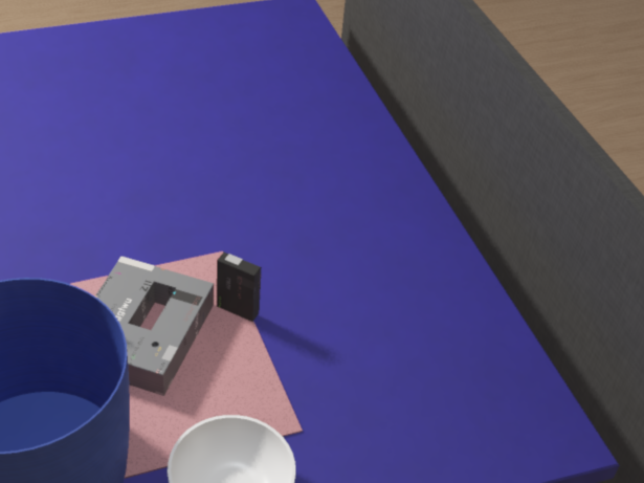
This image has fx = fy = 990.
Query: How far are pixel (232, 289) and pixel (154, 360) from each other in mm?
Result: About 133 millimetres
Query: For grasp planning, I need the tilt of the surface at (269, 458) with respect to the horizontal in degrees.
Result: About 50°
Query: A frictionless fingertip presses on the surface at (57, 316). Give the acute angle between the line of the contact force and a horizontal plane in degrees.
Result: About 2°
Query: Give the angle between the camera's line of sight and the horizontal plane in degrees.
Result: About 43°
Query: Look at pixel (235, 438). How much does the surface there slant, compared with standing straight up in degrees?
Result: About 37°
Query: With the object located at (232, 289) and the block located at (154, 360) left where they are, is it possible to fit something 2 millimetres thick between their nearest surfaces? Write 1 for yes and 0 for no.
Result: 1
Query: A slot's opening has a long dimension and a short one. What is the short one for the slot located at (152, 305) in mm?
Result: About 29 millimetres
